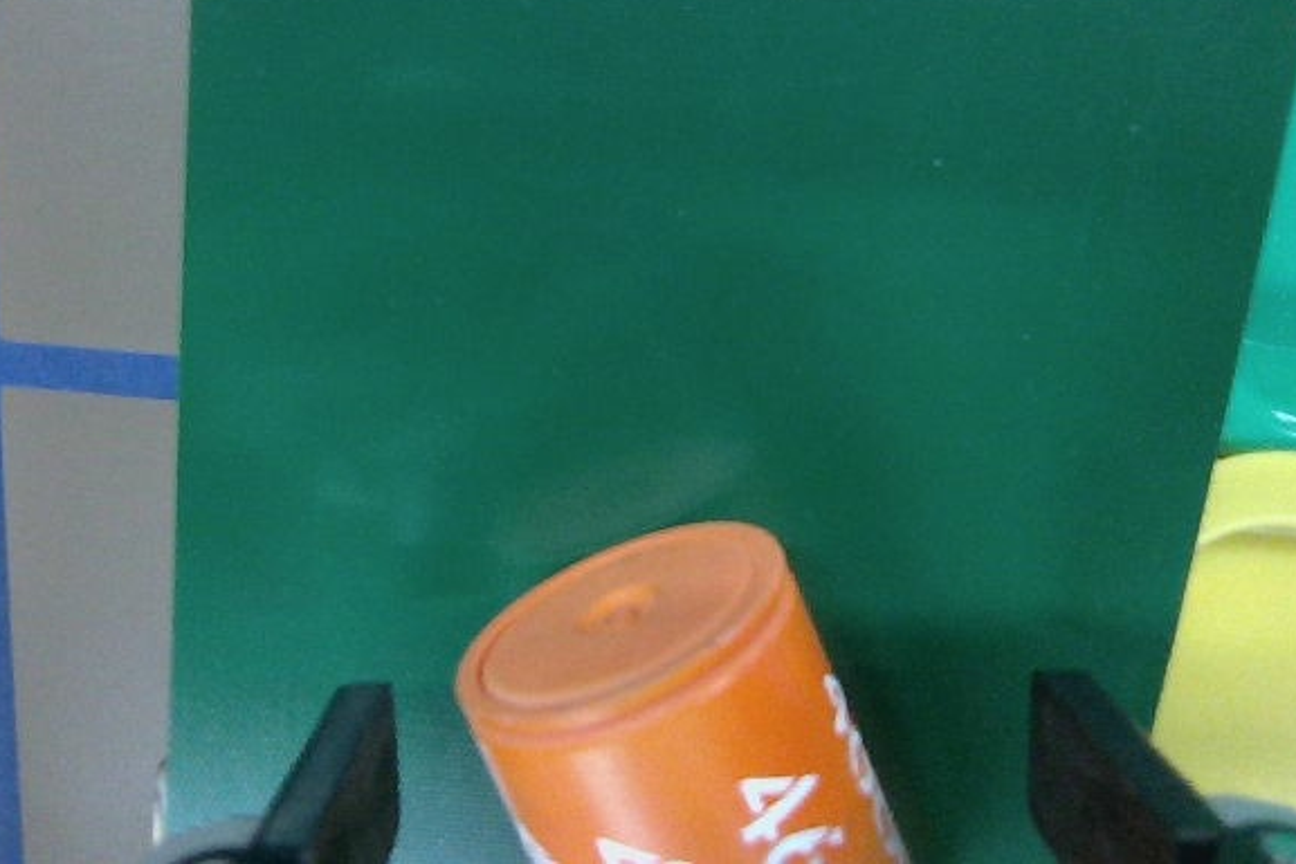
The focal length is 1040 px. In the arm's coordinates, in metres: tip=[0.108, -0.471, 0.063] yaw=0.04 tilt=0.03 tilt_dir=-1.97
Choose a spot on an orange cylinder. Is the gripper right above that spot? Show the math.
Orange cylinder: pixel (656, 708)
Going straight down, the gripper lands at: (705, 701)
Gap right in the image ≈ -0.008 m
Gap up in the image ≈ 0.019 m
Image right, in the arm's axes = (cos(yaw), sin(yaw)) = (cos(0.04), sin(0.04)) = (0.999, 0.040)
Image up, in the arm's axes = (-sin(yaw), cos(yaw)) = (-0.040, 0.999)
Move = gap right × image right + gap up × image up = -0.008 × (0.999, 0.040) + 0.019 × (-0.040, 0.999) = (-0.009, 0.019) m
Target = tip + move = (0.108, -0.471) + (-0.009, 0.019) = (0.099, -0.452) m
Distance to move = √((-0.009)² + 0.019²) = 0.021 m
Lined up (within 0.02 m)? 0.021 ≥ 0.02, so no
